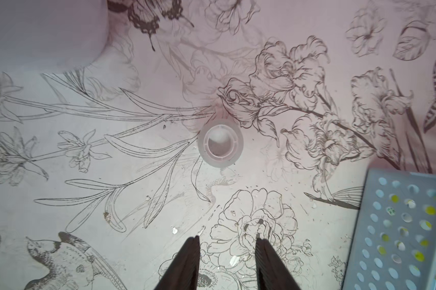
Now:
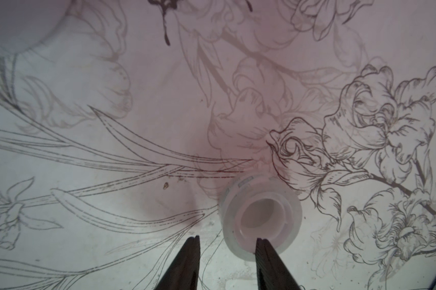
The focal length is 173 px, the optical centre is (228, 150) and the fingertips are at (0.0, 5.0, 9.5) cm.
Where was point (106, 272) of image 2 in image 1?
[137, 184]
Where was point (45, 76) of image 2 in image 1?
[97, 76]
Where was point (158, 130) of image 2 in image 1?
[156, 95]
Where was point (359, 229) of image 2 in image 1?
[293, 144]
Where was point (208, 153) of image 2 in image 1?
[185, 105]
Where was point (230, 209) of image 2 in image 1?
[202, 135]
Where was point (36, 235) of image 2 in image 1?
[98, 163]
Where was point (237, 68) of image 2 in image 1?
[192, 56]
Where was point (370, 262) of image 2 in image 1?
[309, 167]
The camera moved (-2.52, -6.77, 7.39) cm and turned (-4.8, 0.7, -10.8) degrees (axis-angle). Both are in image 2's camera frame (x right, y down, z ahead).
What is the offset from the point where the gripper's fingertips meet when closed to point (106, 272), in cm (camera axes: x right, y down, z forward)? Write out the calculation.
Match in image 1: (137, 184)
Lens distortion: small
Without the rotation = (137, 184) rotated by (4.8, -0.7, 10.8) degrees = (132, 152)
Shift in y = 152 - 272 = -120 px
Pixels from centre = 152 - 150 = 2 px
Depth = (focal length * move down - pixels from centre * move ahead) / shift = (173 * (-6.77) - 2 * 7.39) / (-120) = (-1171.21 - 14.78) / (-120) = -1185.99 / (-120) = 9.9 cm
Right of the camera ~ -7.0 cm
Down from the camera ~ 6.5 cm
From the fingertips = (right, down, depth) - fingertips = (-7.0, 6.5, 9.9) - (0.0, 5.0, 9.5) = (-7.0, 1.5, 0.4) cm
Is that point where the fingertips would close? no
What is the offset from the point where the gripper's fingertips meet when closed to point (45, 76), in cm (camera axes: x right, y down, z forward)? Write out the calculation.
Match in image 1: (97, 76)
Lens distortion: small
Without the rotation = (97, 76) rotated by (4.8, -0.7, 10.8) degrees = (106, 32)
Shift in x = 106 - 45 = 61 px
Pixels from centre = 106 - 228 = -122 px
Depth = (focal length * move right - pixels from centre * move ahead) / shift = (173 * (-2.52) - (-122) * 7.39) / 61 = (-435.96 - (-901.58)) / 61 = 465.62 / 61 = 7.6 cm
Right of the camera ~ -8.1 cm
Down from the camera ~ -3.1 cm
From the fingertips = (right, down, depth) - fingertips = (-8.1, -3.1, 7.6) - (0.0, 5.0, 9.5) = (-8.1, -8.1, -1.9) cm
Is that point where the fingertips would close? no
